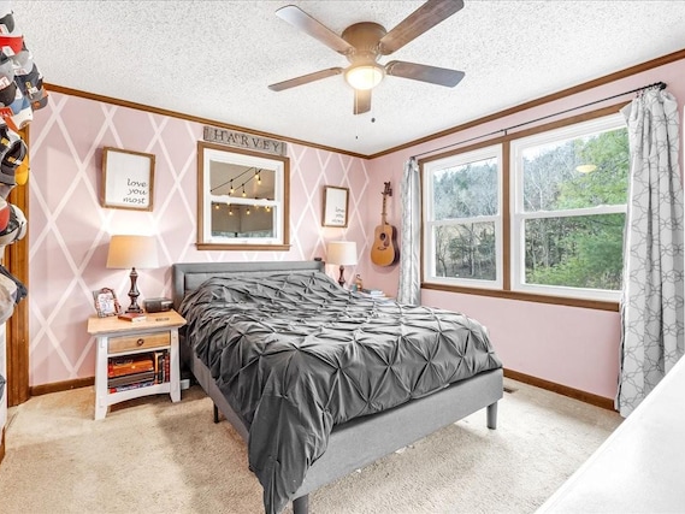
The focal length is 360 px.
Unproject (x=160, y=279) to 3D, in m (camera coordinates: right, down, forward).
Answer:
(-1.71, 0.22, 3.27)

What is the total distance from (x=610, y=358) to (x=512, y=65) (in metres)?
2.28

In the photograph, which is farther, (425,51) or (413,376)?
(425,51)

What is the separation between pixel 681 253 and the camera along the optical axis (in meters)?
2.42

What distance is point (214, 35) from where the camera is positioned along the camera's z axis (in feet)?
7.08

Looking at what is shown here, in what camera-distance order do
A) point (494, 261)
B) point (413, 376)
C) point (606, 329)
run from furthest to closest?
point (494, 261), point (606, 329), point (413, 376)

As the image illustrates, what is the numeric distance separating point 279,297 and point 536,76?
2693 mm

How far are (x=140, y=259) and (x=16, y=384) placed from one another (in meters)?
1.26

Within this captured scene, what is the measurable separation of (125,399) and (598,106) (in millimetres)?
4196

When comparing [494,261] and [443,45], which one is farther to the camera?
[494,261]

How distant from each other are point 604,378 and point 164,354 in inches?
133

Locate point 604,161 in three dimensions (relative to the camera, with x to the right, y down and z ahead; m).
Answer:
(2.09, -0.76, 2.95)

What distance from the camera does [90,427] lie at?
228cm

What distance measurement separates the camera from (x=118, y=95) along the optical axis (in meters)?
2.94

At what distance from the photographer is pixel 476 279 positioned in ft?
12.5

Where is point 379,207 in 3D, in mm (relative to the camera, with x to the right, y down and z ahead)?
(488, -655, 4767)

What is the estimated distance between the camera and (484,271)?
3755mm

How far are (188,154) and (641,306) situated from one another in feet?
12.7

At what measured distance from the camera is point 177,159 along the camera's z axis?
11.0 ft

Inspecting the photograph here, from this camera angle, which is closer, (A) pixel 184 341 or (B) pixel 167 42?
(B) pixel 167 42

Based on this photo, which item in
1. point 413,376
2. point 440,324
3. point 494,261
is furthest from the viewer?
point 494,261

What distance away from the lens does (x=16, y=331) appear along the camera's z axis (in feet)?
8.42

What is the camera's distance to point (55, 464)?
6.19 ft
